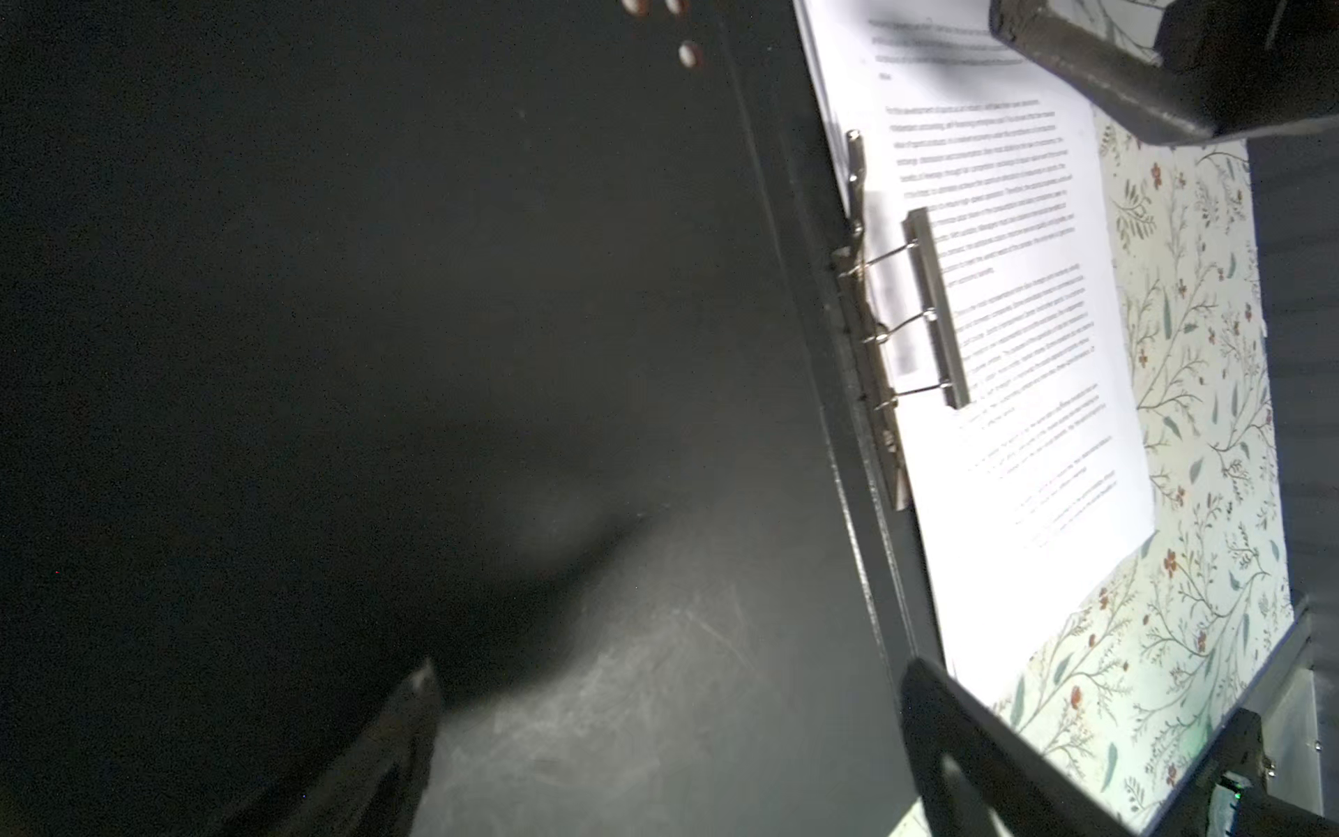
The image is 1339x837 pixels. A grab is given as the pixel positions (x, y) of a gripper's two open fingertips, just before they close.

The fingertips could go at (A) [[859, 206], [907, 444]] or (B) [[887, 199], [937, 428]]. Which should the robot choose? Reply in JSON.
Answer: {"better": "B", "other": "misses"}

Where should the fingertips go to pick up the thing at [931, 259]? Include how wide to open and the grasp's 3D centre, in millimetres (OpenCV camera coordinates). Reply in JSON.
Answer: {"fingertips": [[890, 199], [937, 427]], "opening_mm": 87, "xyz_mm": [98, -38, 189]}

